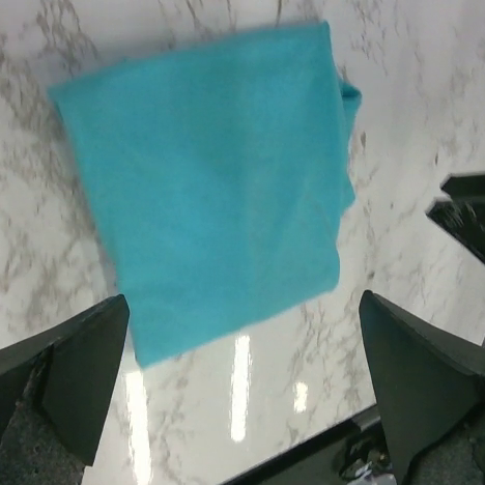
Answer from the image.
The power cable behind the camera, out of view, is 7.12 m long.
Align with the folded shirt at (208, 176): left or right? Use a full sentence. The lateral correction needed for the folded shirt at (208, 176) is to the left.
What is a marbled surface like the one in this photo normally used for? Putting things on or working at
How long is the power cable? 7.12 m
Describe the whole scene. A piece of teal cloth lies folded on a shiny, marble-patterned surface with light reflecting off it. Two dark gripper fingers reach in from the lower left and lower right, and another dark object shows at the right edge. Beyond the surface's edge at the bottom there is a dark area with some unclear items.
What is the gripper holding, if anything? The gripper isn't holding anything; its fingers are open.
